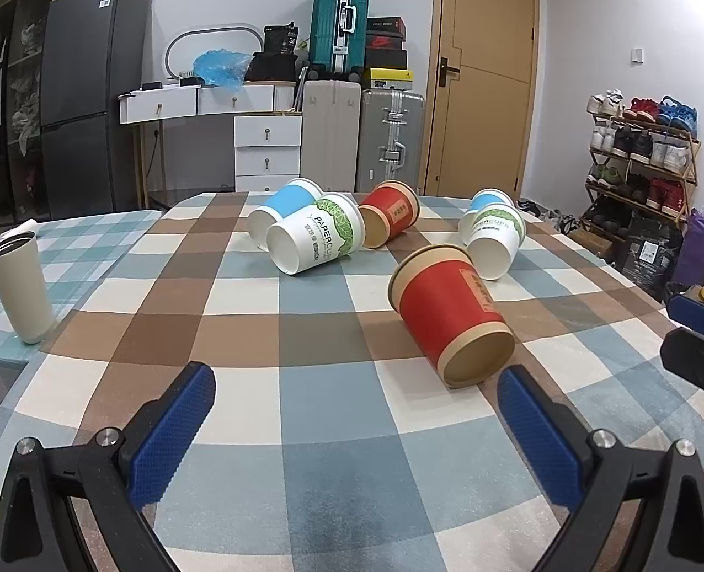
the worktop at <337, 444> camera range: 0.6 ft.
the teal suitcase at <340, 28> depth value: 5.2 ft.
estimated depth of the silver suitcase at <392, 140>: 6.3 ft.
